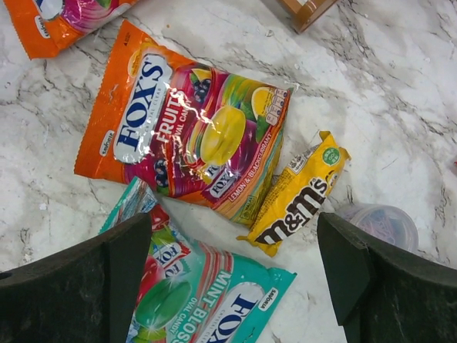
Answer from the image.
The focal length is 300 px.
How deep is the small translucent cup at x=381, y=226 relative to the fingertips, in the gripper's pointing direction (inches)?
2.1
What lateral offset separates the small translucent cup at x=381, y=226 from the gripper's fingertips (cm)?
right: 12.4
